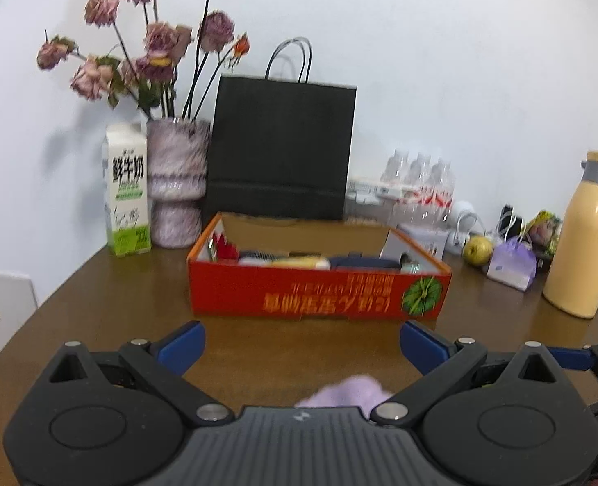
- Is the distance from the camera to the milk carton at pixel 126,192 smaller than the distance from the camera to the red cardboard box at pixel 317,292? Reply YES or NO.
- NO.
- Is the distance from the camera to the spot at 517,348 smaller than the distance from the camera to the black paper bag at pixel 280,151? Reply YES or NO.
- YES.
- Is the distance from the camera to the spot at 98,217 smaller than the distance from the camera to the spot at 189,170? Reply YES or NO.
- NO.
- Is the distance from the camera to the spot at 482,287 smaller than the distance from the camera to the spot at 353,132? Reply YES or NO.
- YES.
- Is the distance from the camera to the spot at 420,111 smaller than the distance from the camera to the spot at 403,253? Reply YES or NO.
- NO.
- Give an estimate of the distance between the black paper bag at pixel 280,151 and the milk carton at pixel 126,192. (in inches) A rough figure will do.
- Straight line: 11 inches.
